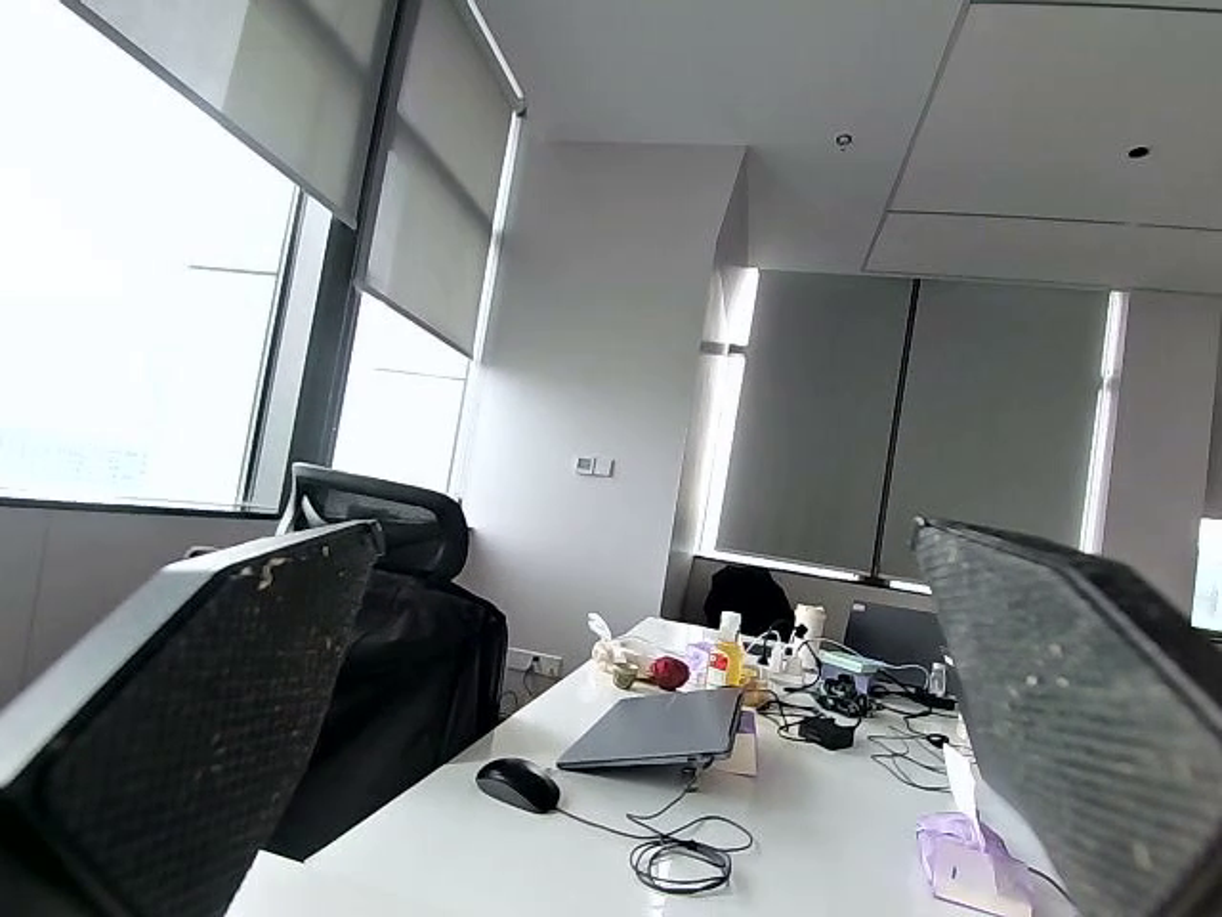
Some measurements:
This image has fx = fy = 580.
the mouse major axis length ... 102 millimeters.
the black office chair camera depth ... 757 millimeters.
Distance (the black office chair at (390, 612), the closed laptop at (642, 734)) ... 398 millimeters.
